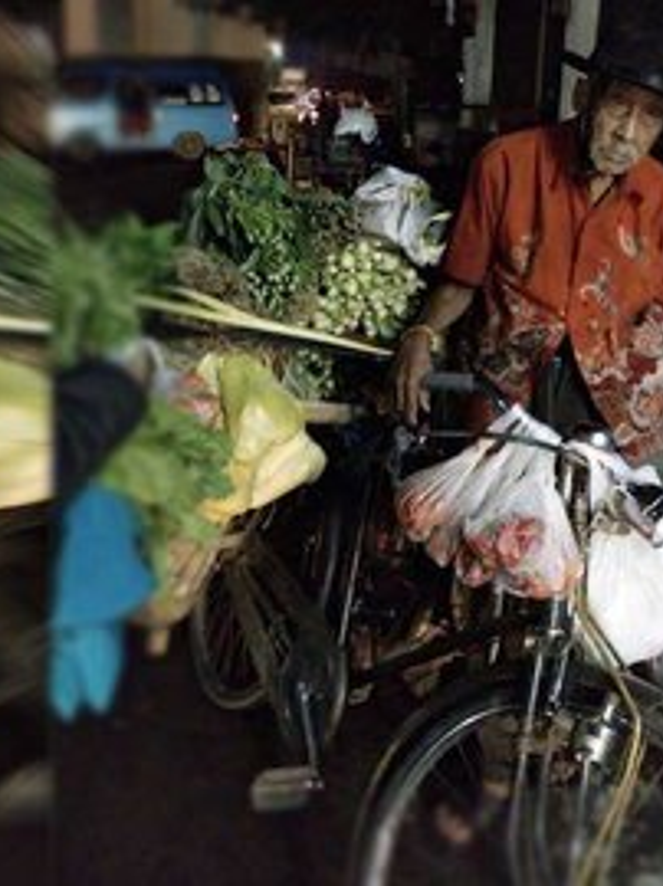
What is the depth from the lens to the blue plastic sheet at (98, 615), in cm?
118.7
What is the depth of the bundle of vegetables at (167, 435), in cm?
114.6
